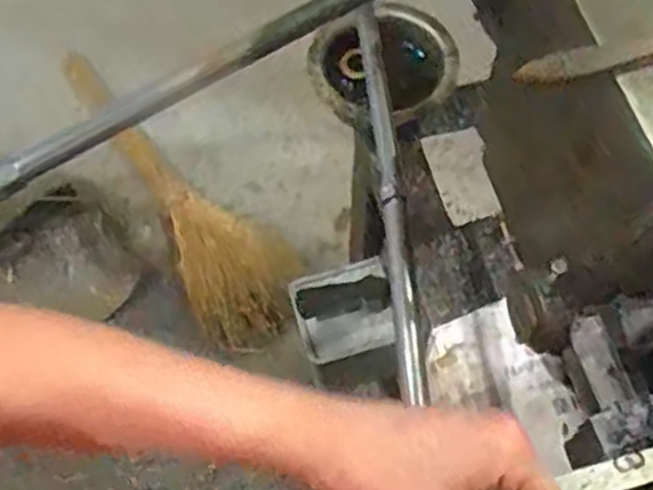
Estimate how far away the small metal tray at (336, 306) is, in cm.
70.7
